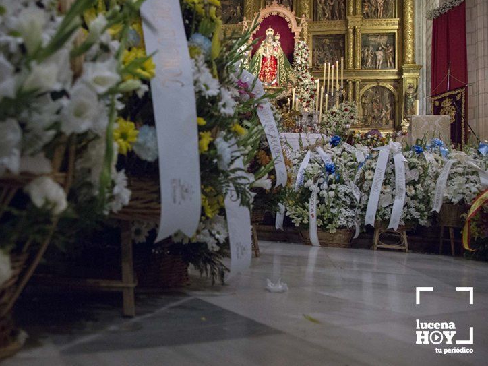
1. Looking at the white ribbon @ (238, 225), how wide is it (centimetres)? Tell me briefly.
The real width of the white ribbon @ (238, 225) is roughly 12.2 cm.
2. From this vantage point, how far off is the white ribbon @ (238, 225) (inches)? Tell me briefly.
In camera coordinates, the white ribbon @ (238, 225) has a depth of 182.1 in.
